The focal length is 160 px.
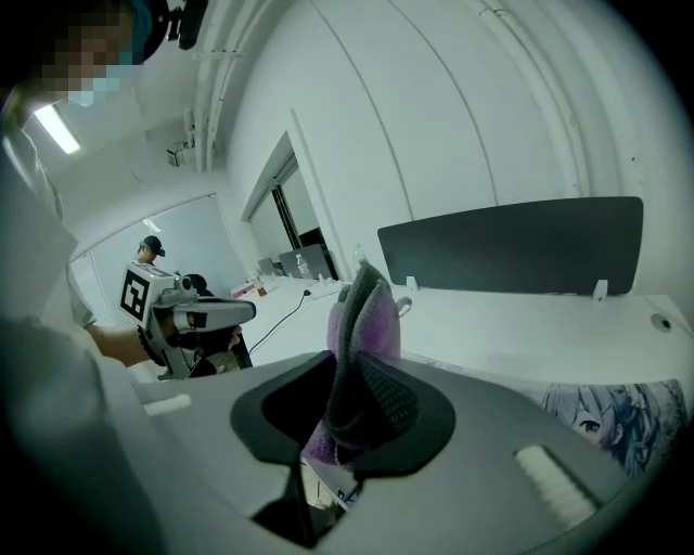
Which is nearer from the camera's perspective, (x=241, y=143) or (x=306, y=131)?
(x=306, y=131)

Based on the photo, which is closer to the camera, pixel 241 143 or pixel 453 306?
pixel 453 306

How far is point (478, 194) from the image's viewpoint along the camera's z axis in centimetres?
40.8

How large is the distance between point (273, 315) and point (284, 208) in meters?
1.189

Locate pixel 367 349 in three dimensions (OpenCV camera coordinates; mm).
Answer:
(13, 54, 107)

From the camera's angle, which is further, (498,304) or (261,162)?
(261,162)

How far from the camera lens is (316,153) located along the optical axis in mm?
773

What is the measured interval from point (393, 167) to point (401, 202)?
140mm

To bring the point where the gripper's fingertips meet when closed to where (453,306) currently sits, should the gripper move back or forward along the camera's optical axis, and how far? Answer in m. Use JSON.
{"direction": "forward", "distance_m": 0.325}

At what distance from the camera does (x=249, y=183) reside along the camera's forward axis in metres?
1.536

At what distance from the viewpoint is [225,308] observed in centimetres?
17.3

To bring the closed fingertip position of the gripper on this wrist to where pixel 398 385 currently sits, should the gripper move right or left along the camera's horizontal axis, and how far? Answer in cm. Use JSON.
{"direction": "right", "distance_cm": 3.0}

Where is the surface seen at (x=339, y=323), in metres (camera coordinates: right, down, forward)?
(-0.006, 0.036, 0.112)

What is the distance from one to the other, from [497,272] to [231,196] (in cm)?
330.0

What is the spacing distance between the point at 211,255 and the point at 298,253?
2072 mm

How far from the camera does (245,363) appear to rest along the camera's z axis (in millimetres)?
806

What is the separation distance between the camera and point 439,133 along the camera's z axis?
395mm

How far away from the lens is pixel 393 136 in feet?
1.629

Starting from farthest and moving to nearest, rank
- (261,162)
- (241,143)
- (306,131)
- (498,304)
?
(241,143) → (261,162) → (306,131) → (498,304)

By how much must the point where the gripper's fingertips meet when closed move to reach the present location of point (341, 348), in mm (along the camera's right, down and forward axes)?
(2, -2, -4)

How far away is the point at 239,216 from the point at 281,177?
1543mm

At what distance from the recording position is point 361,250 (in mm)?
610

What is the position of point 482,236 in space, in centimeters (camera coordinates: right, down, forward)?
(35.3, -9.2, 35.9)

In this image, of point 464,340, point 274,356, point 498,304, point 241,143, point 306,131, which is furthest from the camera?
point 241,143

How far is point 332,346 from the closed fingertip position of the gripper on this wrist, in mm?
4

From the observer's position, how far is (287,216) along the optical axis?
158.2cm

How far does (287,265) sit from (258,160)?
1002 millimetres
